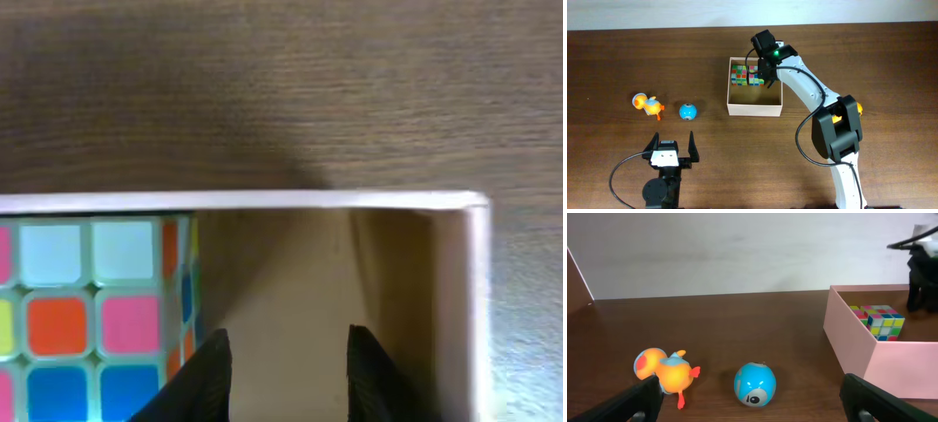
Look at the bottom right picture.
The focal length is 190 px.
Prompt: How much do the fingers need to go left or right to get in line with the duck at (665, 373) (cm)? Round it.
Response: From here, 13 cm left.

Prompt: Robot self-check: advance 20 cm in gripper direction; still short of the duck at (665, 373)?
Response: no

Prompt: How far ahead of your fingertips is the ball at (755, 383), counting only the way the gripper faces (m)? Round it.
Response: Something like 0.11 m.

